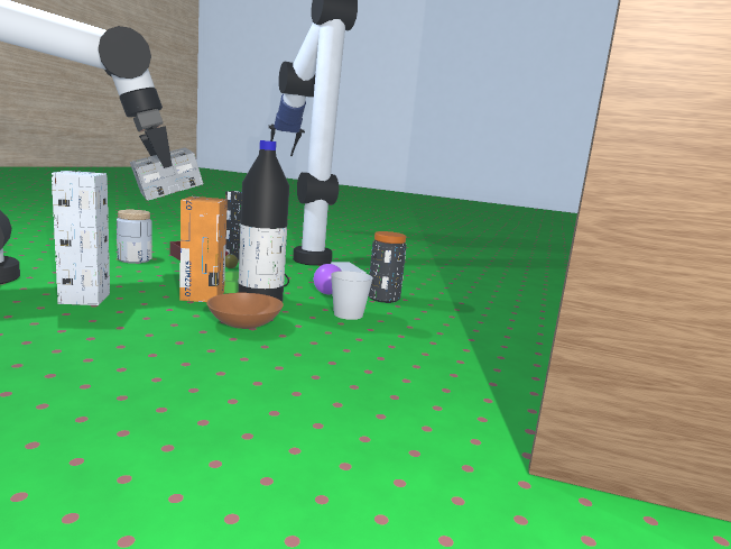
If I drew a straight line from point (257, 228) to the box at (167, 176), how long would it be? About 10.7 inches, straight-line.
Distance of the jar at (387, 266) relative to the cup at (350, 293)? Somewhere around 6.1 inches.
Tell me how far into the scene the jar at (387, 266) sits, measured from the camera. Approximately 42.7 inches.
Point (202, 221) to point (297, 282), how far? Roughly 12.1 inches in a straight line.
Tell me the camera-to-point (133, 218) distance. Close to 47.4 inches.
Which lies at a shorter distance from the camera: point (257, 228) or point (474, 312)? I'd say point (257, 228).
